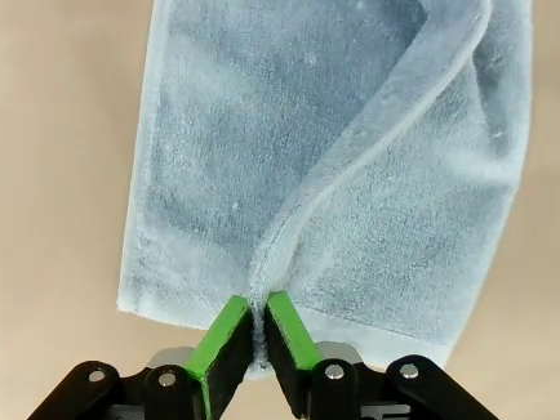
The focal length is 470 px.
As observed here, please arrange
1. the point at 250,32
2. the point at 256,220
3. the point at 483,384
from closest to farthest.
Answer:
the point at 250,32, the point at 256,220, the point at 483,384

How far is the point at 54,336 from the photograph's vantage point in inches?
9.52

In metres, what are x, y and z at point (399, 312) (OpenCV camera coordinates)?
(0.061, 0.052, 0.231)

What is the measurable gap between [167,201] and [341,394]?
0.147 m

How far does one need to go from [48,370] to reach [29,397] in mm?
32

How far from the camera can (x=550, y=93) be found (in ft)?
0.689

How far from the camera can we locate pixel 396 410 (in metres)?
0.103

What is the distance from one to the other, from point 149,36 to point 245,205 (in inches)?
3.62

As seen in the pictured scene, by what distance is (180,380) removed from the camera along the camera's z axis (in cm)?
10.3

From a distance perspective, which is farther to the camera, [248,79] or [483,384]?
[483,384]

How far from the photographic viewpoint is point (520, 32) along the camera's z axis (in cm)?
20.0

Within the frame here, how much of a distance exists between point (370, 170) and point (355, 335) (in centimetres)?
8.5

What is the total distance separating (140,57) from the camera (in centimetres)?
20.3

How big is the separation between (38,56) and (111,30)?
41 mm

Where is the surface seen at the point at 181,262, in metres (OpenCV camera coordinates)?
(-0.049, 0.026, 0.230)

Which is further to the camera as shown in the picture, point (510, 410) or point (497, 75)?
point (510, 410)

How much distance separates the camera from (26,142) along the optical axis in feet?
0.696

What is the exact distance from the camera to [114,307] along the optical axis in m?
0.236

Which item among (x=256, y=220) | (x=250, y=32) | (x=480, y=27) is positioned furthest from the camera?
(x=256, y=220)

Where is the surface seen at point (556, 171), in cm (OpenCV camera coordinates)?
(14.9, -1.9, 22.1)

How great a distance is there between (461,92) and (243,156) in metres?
0.106

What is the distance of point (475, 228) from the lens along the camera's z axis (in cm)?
22.3
